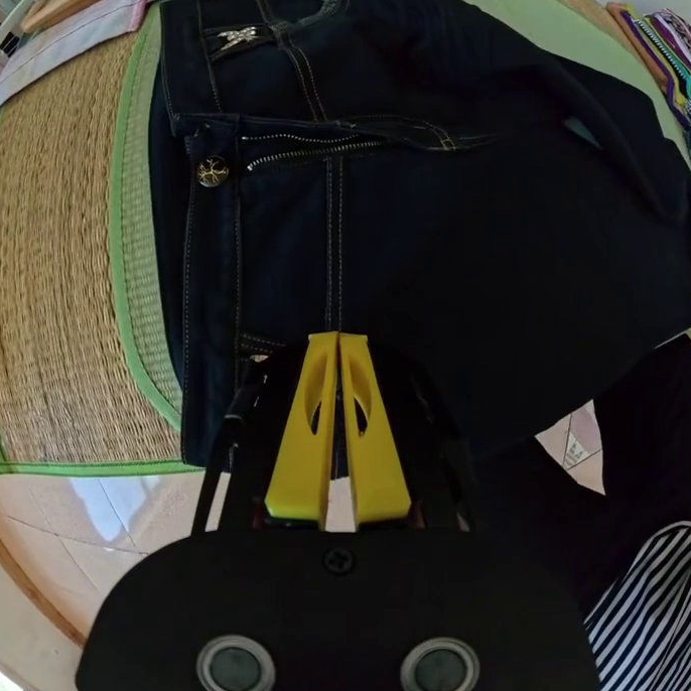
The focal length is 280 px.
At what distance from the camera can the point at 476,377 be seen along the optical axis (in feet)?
0.769

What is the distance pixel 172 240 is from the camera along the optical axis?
0.662 feet

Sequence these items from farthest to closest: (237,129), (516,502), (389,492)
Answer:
1. (516,502)
2. (237,129)
3. (389,492)

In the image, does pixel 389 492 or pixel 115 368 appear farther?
pixel 115 368

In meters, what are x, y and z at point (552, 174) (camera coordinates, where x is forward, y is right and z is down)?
(0.233, 0.233, -0.191)

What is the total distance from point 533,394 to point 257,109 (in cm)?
37.0

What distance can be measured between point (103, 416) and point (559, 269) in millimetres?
496

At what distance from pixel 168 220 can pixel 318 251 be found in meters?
0.133

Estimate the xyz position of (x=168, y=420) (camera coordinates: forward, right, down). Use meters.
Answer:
(0.227, -0.164, 0.069)

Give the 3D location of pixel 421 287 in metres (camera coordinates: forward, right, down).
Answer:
(0.229, 0.063, -0.048)

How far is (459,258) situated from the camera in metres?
0.232

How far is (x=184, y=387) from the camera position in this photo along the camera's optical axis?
0.212 meters

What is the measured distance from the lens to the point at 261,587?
0.041 m

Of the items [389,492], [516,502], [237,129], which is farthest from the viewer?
[516,502]

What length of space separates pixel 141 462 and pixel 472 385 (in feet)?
1.082

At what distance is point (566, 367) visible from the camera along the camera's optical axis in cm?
25.1

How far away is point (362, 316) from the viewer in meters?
0.227

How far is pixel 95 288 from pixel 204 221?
134 mm

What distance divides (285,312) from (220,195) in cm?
11.4

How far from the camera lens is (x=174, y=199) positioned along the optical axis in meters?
0.197

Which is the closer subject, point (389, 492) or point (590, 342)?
point (389, 492)

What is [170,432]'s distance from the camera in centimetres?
23.1

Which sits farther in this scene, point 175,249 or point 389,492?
point 175,249
